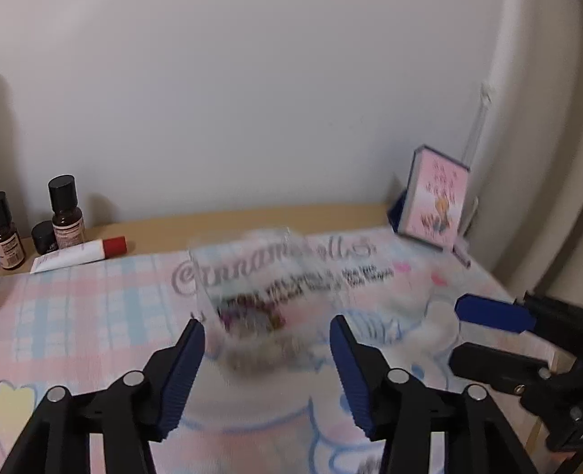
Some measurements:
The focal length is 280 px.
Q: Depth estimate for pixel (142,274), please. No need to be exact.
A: ~239 millimeters
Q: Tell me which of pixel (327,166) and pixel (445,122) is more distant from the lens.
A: pixel (445,122)
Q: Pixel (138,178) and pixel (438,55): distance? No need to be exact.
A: ~590 millimeters
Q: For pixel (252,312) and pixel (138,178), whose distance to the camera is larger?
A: pixel (138,178)
